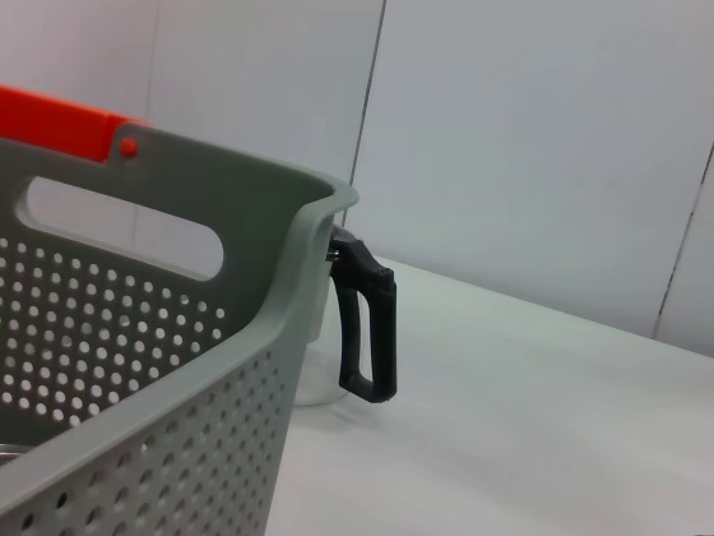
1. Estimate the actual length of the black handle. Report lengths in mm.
109 millimetres
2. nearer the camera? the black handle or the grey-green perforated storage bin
the grey-green perforated storage bin
